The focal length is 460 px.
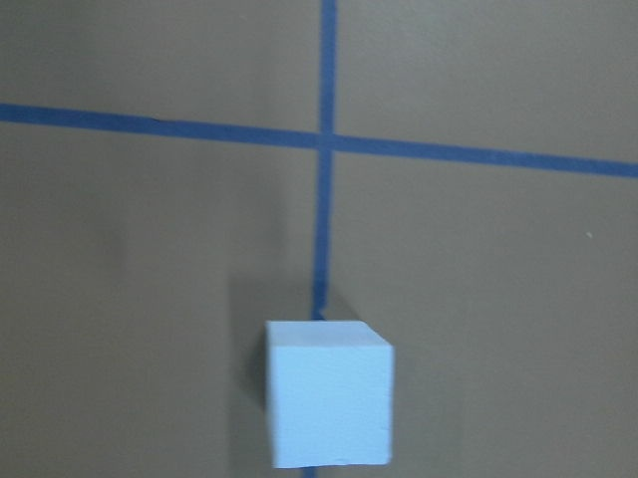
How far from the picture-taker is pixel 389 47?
280 mm

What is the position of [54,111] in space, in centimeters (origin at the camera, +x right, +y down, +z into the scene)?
(-14.6, -7.2, 25.5)

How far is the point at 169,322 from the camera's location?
0.885 ft

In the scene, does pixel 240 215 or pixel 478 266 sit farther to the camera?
pixel 478 266

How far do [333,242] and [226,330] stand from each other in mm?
82

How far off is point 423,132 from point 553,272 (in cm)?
12.6

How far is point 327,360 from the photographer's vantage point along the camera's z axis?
8.57 inches

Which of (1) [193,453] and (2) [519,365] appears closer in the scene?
(1) [193,453]

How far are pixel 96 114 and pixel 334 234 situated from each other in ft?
0.497

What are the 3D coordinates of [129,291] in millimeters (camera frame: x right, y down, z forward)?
(-109, 29, 266)

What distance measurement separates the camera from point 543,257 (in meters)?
0.301

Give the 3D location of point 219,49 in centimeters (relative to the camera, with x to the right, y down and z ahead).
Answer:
(-5.7, -11.1, 26.6)

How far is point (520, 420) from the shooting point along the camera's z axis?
0.305 metres

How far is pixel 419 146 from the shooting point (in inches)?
11.25

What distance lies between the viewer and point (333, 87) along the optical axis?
10.88 inches

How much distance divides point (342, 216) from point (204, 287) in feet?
0.302

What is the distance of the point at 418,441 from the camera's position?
0.295 metres

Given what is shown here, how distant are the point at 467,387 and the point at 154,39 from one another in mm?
283

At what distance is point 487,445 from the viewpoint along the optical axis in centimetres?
30.2

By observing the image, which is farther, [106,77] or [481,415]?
[481,415]

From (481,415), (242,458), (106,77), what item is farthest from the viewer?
(481,415)

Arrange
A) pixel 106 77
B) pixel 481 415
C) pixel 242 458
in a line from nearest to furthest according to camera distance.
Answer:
pixel 106 77
pixel 242 458
pixel 481 415

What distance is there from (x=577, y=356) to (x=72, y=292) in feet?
1.048
